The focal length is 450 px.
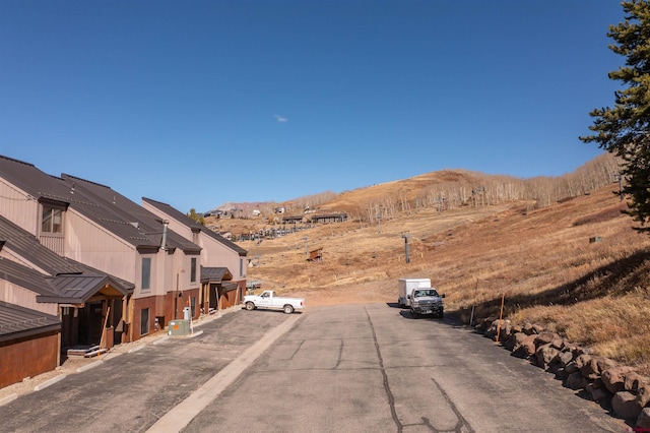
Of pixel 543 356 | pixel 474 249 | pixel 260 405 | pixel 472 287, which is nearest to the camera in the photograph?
pixel 260 405

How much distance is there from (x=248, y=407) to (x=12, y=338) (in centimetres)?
759

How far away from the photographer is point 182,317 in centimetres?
3025

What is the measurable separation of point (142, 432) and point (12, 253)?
11454 mm

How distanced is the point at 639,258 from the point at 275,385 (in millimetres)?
19162

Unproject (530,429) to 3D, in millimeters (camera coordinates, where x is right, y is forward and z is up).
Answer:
(4253, 9375, -4400)

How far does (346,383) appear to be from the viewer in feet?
45.4

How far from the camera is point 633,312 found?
1473 cm

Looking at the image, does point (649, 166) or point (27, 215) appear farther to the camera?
point (27, 215)

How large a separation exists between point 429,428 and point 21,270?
15549 millimetres

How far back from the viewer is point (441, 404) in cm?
1125

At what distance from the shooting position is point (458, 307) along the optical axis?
33.5m

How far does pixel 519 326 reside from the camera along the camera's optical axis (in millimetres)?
19062

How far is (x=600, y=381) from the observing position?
1132cm

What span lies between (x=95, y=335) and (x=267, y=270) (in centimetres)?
5556

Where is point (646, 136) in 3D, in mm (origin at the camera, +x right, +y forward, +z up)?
(12076, 17031, 2995)

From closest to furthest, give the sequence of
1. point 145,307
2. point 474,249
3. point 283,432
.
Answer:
point 283,432
point 145,307
point 474,249

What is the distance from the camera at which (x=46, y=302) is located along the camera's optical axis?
52.7 feet

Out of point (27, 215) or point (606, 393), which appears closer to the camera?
point (606, 393)

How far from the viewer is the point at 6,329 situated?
43.4 feet

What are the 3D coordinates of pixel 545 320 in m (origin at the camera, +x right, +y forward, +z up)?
(9.08, 18.64, -4.28)

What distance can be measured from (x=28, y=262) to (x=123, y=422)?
1034cm

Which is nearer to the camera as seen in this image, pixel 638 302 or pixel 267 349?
pixel 638 302
